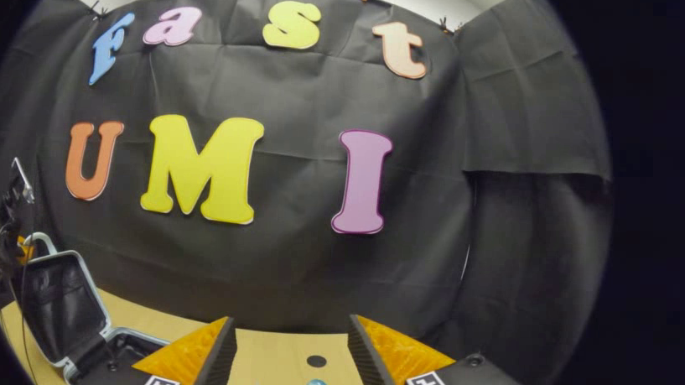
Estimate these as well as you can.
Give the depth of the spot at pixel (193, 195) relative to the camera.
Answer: 28.0 in.
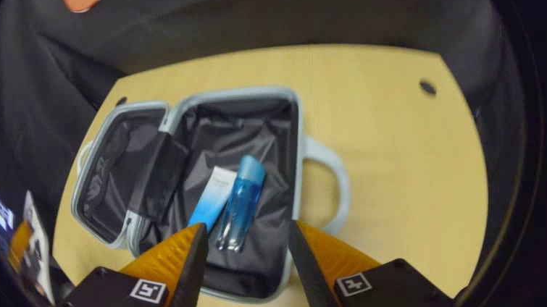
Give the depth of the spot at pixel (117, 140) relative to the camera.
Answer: 15.2 in.
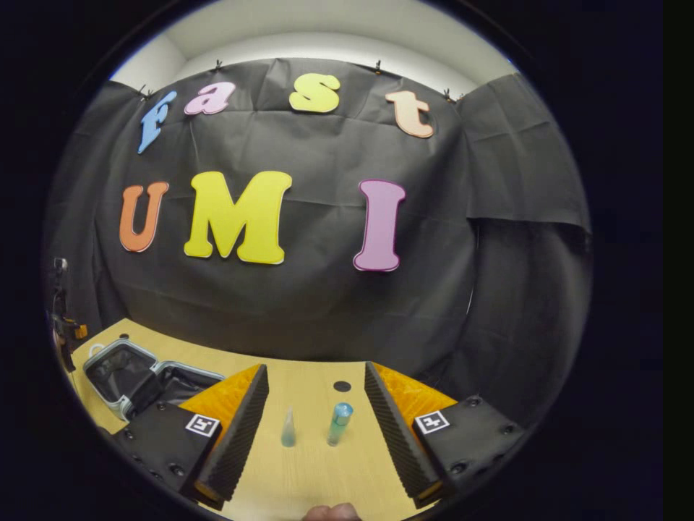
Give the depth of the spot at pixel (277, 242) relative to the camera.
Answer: 29.3 in.
